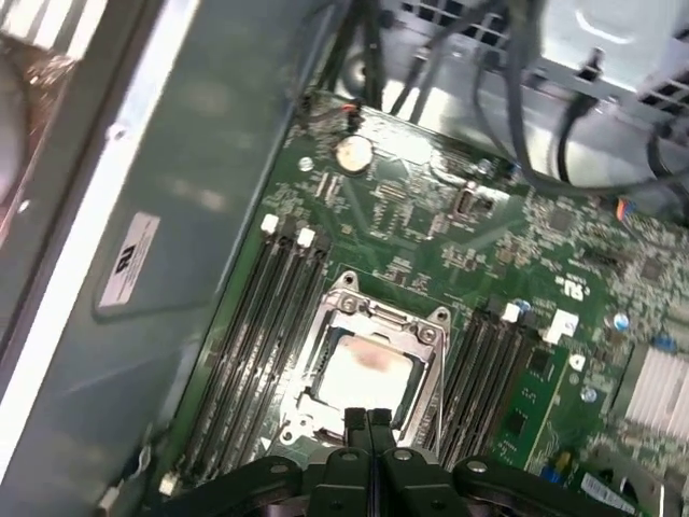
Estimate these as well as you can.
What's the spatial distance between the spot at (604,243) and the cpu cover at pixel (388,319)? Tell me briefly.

Roughly 13.1 cm in a straight line.

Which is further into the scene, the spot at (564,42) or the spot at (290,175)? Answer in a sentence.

The spot at (290,175) is more distant.

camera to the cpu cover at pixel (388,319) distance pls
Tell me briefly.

Approximately 23.3 cm.

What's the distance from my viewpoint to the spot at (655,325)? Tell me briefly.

Roughly 23.8 cm from the viewpoint.

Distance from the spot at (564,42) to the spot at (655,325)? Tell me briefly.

Roughly 16.9 cm in a straight line.

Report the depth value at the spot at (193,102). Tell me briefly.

About 13.2 cm from the camera.

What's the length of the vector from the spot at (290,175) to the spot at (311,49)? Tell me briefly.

Straight line: 6.9 cm.

